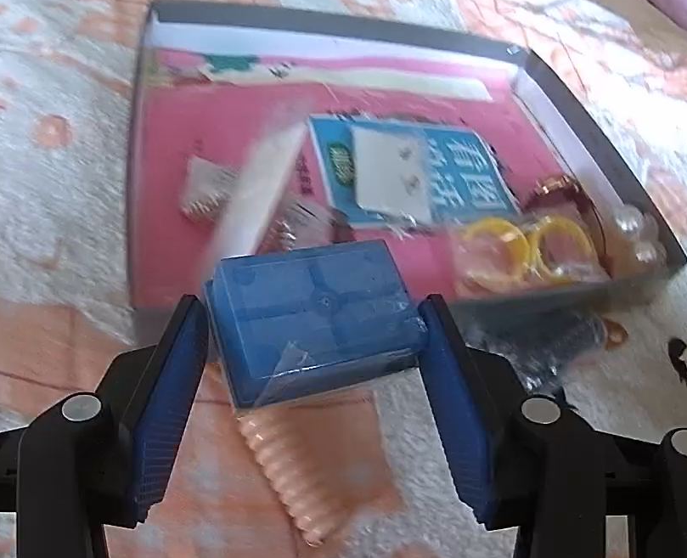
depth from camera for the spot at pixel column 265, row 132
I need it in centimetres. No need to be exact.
28 centimeters
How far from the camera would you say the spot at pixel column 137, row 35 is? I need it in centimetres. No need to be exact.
32 centimeters
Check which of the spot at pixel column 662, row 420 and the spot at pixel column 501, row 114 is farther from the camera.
the spot at pixel column 501, row 114
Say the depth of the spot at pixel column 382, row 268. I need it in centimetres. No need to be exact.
12 centimeters
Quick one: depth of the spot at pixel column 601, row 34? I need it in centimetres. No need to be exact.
59 centimeters
